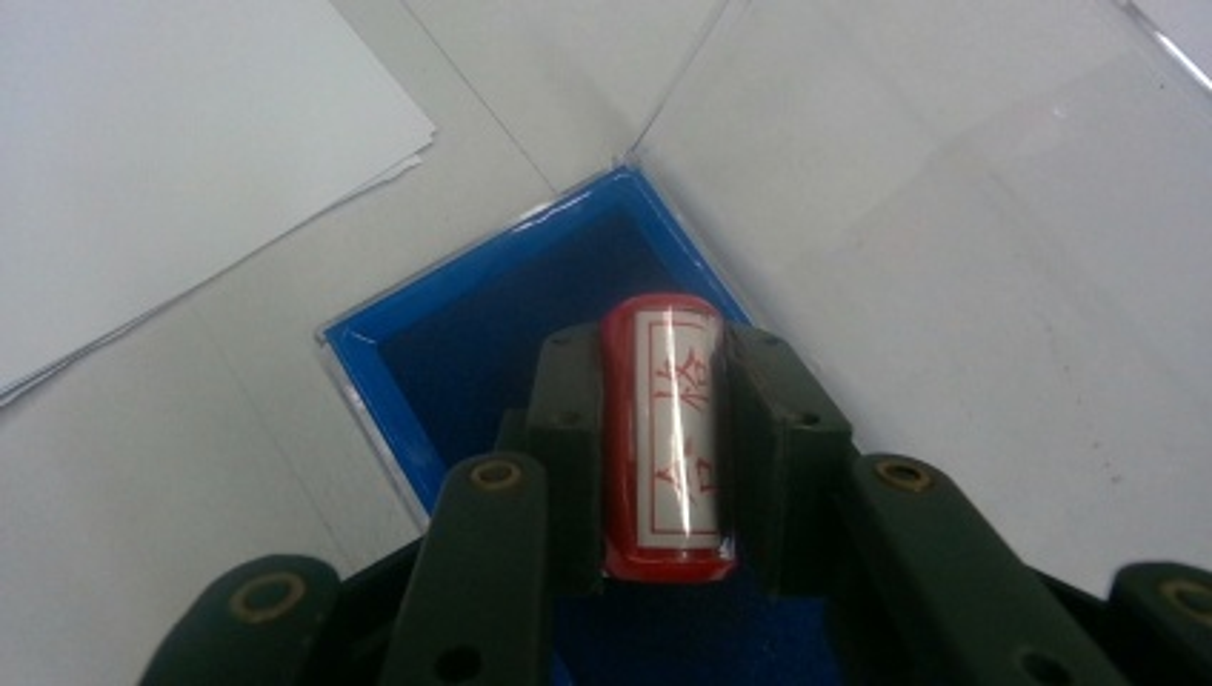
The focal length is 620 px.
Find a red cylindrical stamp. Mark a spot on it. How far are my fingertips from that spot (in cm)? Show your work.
Where the fingertips would meet: at (653, 390), depth ≈ 11.2 cm
Red cylindrical stamp: at (661, 330), depth ≈ 9.3 cm
Ahead = object depth − fingertip depth = 9.3 − 11.2 = -1.9 cm
Right of the fingertips ≈ 0.0 cm
Down from the fingertips ≈ -1.0 cm
Total distance = √(ahead² + right² + down²) = √((-1.9)² + 0.0² + (-1.0)²) = 2.1 cm
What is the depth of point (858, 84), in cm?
18.5
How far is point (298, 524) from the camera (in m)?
0.139
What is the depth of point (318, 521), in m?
0.139
